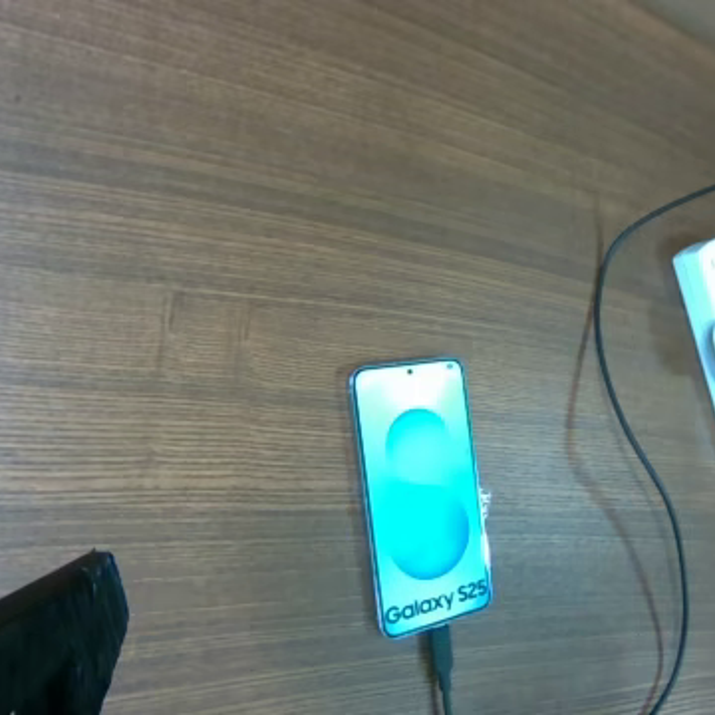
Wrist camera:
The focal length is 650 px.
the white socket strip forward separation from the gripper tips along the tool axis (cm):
39.3
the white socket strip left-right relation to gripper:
right
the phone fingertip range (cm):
27.0
